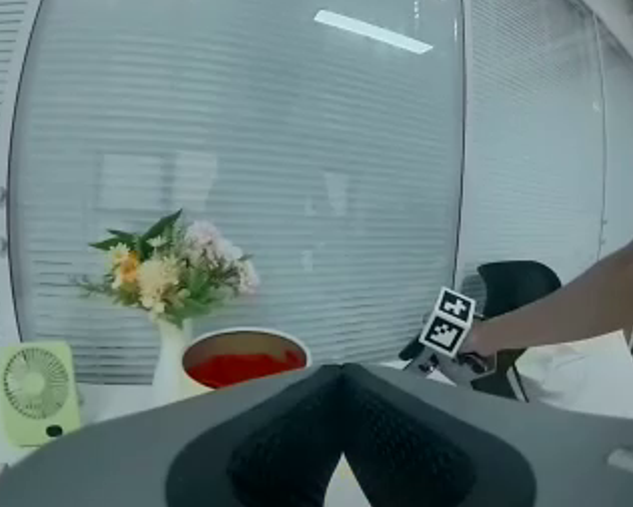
1. how far away is the bowl at pixel (241, 361) from the camera in this shot
Use inches. Format: JSON
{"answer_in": 19.0}
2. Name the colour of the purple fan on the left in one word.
Green
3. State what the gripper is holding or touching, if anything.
The gripper does not appear to be holding anything.
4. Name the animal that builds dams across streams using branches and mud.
The beaver
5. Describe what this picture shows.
A wrist or hand-held gripper camera looks over a white surface with a small fan, a vase of flowers and a round container with something red inside, while a person's arm reaches in from the right holding a device with black-and-white markers, in front of glass panels with blinds.
